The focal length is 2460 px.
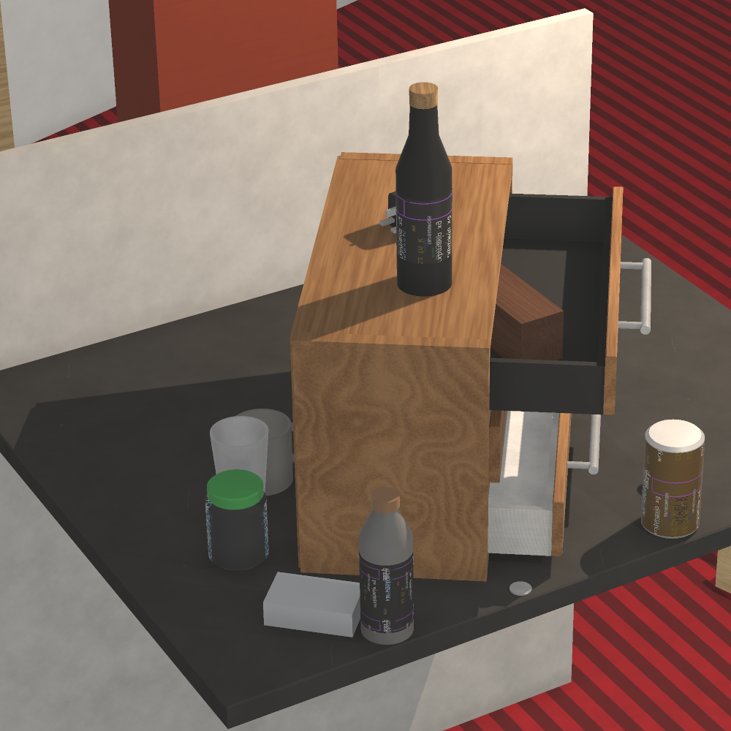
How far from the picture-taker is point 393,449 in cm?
263.0

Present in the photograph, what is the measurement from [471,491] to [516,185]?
2.806 ft

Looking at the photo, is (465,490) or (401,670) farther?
(401,670)

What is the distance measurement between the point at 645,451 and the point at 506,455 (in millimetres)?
206

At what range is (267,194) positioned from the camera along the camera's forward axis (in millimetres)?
3200

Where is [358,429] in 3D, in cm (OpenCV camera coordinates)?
(-0.7, 6.8, 262.2)

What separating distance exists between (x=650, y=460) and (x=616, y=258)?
23.0 cm

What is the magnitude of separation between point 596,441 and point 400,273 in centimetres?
34.4

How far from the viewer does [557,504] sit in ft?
8.781

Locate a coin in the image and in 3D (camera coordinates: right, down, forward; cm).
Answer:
(520, 588), at (17.0, 24.4, 269.0)

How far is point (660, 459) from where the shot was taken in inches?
107.01

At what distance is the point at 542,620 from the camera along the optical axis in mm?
3824

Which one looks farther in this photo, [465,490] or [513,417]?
[513,417]

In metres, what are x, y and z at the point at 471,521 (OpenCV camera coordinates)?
(0.114, 0.169, 2.668)

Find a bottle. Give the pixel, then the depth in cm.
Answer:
(386, 571), 256.2 cm

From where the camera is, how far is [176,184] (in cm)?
312.3

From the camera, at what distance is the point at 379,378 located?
2.587 metres

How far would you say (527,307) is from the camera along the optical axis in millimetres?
2689

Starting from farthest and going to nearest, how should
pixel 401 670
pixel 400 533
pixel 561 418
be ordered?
1. pixel 401 670
2. pixel 561 418
3. pixel 400 533
